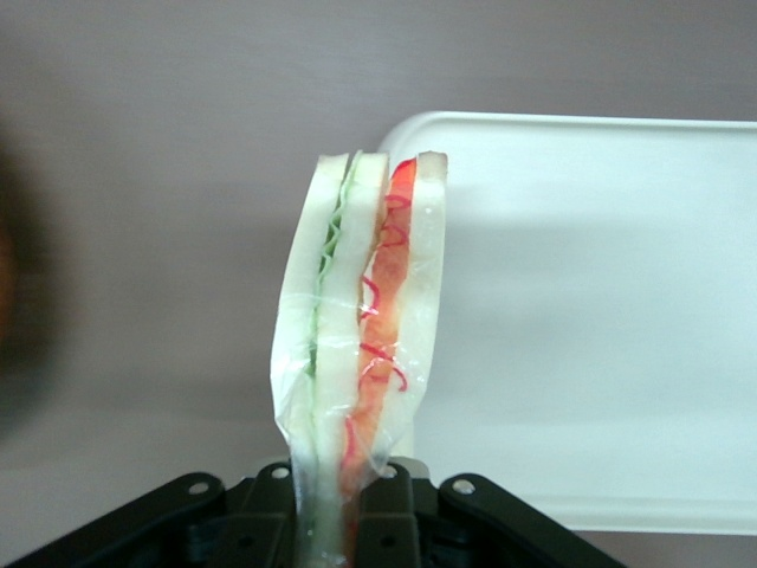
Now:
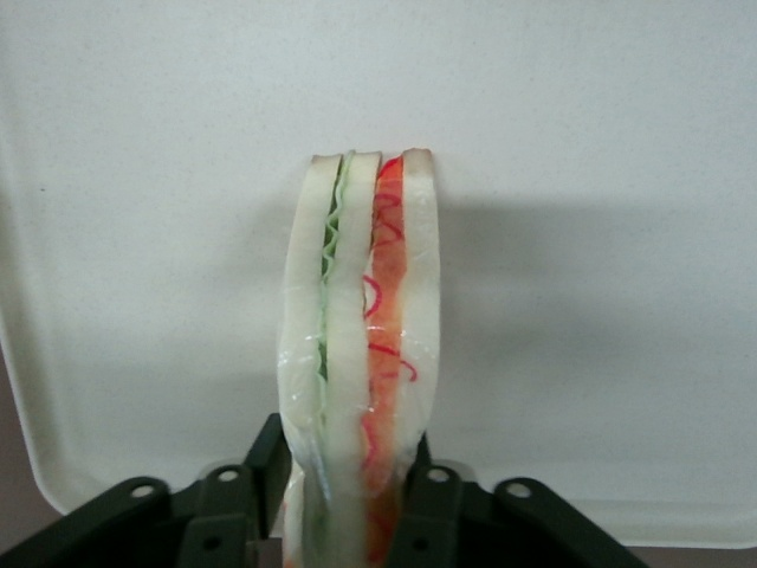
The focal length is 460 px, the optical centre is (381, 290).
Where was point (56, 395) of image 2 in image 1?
hidden
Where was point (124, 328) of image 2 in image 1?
[453, 378]
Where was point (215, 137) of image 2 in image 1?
[541, 255]
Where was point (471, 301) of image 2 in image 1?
[694, 357]
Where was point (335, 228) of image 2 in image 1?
moved
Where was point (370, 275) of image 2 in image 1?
moved
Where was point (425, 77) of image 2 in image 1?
[682, 217]
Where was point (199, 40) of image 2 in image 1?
[542, 197]
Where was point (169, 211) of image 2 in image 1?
[501, 301]
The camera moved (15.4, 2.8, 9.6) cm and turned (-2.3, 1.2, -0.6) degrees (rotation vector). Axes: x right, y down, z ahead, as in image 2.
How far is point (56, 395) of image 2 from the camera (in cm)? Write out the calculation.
In image 1: hidden, so can't triangulate
Depth ≈ 21.1 cm
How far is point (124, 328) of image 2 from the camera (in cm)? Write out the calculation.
In image 1: (453, 378)
Lens distortion: small
With the camera's turn undone = (453, 378) rotated by (2.3, -1.2, 0.6) degrees = (442, 359)
Parallax in x = 442 - 124 = 318 px
Pixels from centre = 442 - 381 = 61 px
Depth = (focal length * move right - pixels from centre * move ahead) / parallax = (460 * 15.4 - 61 * 9.6) / 318 = (7084 - 585.6) / 318 = 6498.4 / 318 = 20.4 cm
